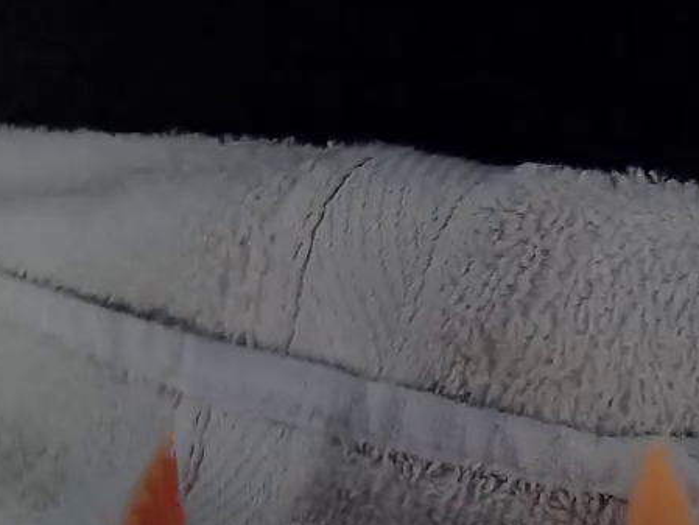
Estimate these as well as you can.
<question>Point column 393, row 387 further away than point column 120, row 430? Yes or no?</question>
<answer>No.</answer>
<question>Point column 243, row 142 further away than point column 629, row 259? Yes or no?</question>
<answer>Yes.</answer>
<question>From where this photo was taken, how far away is point column 467, row 502? Tell me briefly.</question>
<answer>The distance from the camera to point column 467, row 502 is 12.4 centimeters.</answer>
<question>what depth is point column 260, row 380 at
Tell me briefly.</question>
<answer>From where the picture was taken, point column 260, row 380 is about 14.0 centimeters away.</answer>
